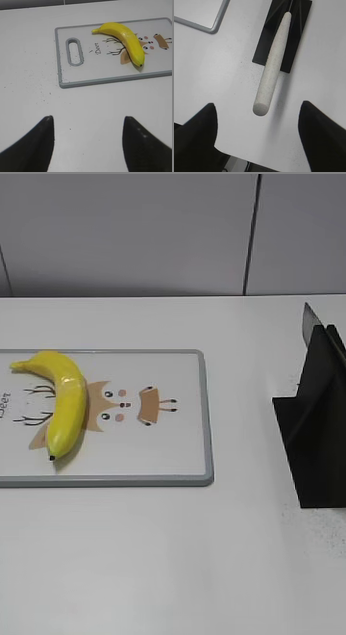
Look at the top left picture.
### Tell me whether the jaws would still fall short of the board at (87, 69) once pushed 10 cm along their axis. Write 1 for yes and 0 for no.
1

